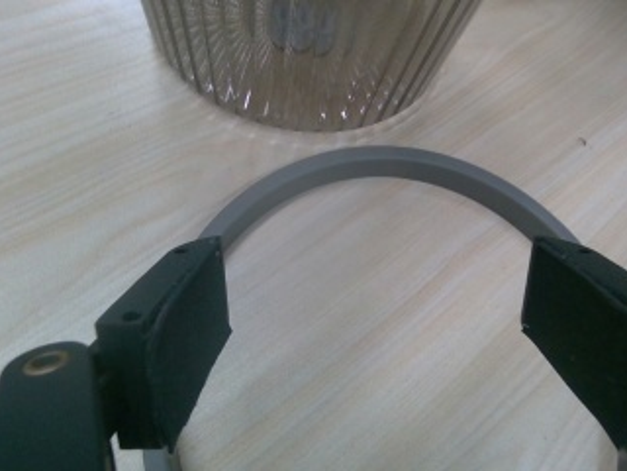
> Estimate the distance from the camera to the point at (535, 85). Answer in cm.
26.5
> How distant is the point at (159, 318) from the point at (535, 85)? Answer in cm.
27.9
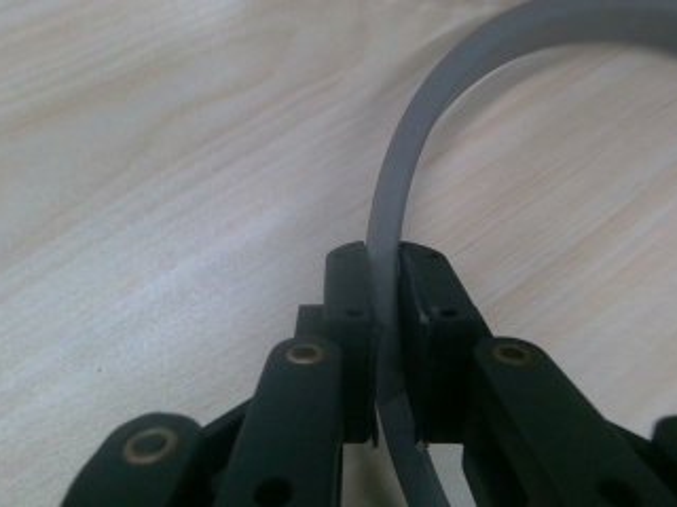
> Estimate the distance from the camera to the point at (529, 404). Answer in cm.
6.0
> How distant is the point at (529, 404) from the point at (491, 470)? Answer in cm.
1.5
